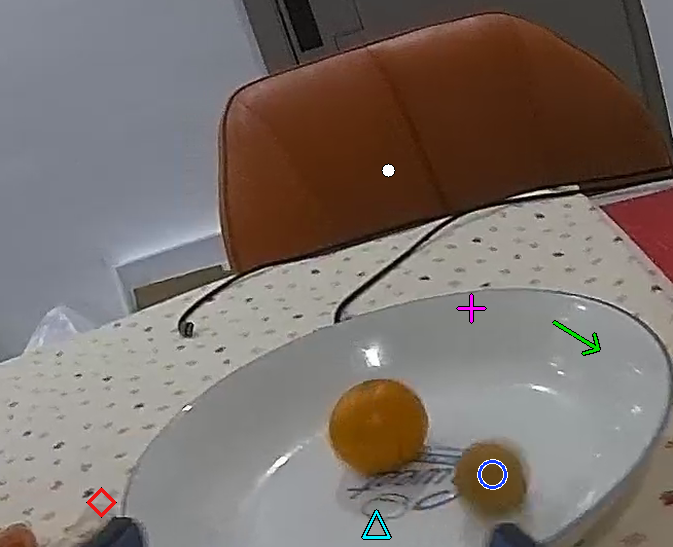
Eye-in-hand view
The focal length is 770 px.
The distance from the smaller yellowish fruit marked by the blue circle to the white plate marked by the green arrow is three inches.
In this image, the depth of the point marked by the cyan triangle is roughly eleven inches.
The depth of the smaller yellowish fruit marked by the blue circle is ten inches.
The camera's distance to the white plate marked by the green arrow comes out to twelve inches.
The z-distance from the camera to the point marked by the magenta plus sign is fourteen inches.
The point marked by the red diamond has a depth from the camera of fourteen inches.
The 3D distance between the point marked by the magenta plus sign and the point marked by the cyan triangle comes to five inches.
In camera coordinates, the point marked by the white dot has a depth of thirty-one inches.
